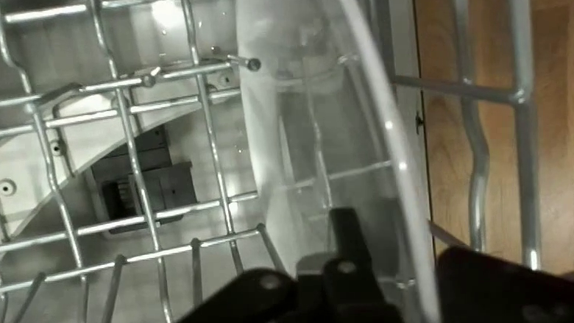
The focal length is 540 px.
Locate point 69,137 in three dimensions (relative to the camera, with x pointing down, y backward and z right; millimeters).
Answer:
(-13, -299, -119)

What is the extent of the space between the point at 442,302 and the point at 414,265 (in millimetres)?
18

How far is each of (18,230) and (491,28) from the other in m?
0.808

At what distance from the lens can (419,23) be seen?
875 millimetres

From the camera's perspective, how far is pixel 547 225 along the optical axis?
39.18 inches

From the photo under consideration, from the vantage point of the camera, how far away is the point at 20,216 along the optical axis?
11.77 inches

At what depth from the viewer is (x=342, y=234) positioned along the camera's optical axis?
149 millimetres

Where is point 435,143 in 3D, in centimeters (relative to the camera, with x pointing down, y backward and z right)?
(-3.1, -93.7, 25.8)

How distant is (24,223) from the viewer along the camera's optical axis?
0.301m

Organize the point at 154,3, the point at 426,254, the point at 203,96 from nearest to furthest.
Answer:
the point at 426,254 → the point at 203,96 → the point at 154,3

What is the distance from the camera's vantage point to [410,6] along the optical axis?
2.158 ft

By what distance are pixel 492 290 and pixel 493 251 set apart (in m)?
0.953

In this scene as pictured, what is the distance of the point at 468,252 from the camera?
13.4 cm

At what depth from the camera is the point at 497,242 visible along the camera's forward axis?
995 millimetres

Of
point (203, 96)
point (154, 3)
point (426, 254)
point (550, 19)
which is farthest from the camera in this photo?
point (550, 19)

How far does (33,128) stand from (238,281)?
0.667ft

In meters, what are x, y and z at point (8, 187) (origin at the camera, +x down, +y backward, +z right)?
(0.015, -0.294, -0.151)

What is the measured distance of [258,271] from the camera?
0.121 metres

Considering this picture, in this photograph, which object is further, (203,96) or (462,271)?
(203,96)

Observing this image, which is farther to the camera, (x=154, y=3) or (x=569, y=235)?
(x=569, y=235)

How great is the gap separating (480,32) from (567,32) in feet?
0.515

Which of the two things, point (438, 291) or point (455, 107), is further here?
point (455, 107)
